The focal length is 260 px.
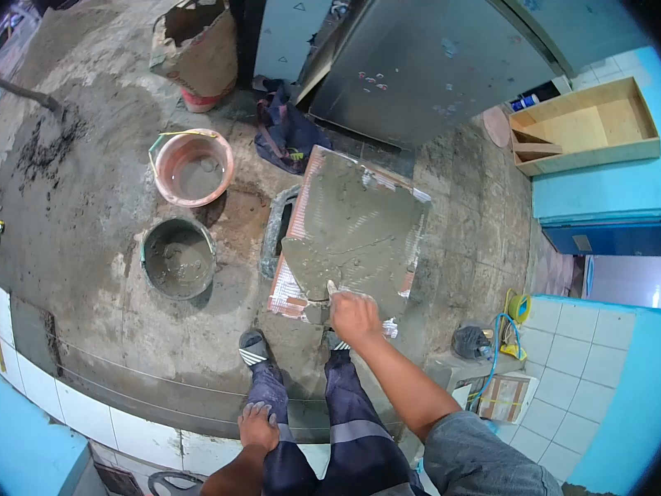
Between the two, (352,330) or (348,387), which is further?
(348,387)

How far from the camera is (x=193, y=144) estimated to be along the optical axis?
34.10 inches

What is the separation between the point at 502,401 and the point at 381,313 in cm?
164.3

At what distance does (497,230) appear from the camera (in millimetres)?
1540

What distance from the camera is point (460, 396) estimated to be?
51.97 inches

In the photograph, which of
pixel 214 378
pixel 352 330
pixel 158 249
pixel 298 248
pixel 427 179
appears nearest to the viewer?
pixel 352 330

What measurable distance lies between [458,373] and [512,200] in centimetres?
138.3

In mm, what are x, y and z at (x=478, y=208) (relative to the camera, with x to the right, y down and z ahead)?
(981, -262, 1469)

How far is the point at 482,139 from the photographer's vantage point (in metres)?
1.528

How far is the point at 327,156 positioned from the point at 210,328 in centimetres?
83.3

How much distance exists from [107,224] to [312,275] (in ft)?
3.178

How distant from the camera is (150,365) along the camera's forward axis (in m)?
0.843

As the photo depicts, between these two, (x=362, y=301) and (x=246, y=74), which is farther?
(x=246, y=74)

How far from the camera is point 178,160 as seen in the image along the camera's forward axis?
842 mm

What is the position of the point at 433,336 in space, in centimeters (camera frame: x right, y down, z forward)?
(60.0, 51.2, 133.5)

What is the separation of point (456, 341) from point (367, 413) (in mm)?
952

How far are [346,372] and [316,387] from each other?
0.232 meters

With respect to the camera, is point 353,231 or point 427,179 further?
point 427,179

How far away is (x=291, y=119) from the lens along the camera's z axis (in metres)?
0.805

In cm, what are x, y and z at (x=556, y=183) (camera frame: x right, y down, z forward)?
(186.1, -53.0, 142.1)

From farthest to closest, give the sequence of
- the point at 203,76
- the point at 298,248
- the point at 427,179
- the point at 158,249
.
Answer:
1. the point at 427,179
2. the point at 158,249
3. the point at 203,76
4. the point at 298,248

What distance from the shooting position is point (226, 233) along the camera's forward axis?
0.979 m

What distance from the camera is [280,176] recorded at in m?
1.061
